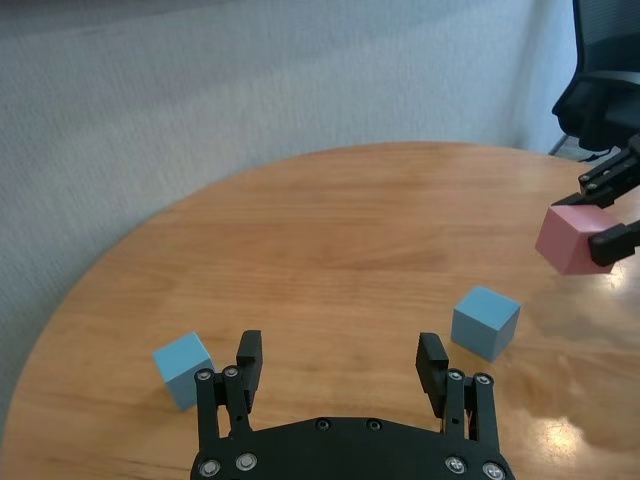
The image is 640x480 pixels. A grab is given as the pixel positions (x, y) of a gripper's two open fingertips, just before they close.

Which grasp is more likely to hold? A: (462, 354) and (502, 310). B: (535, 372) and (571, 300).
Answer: A

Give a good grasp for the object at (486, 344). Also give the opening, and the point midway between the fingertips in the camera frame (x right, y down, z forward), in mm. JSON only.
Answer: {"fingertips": [[441, 309], [541, 345]], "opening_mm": 66, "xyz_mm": [117, 56, 264]}

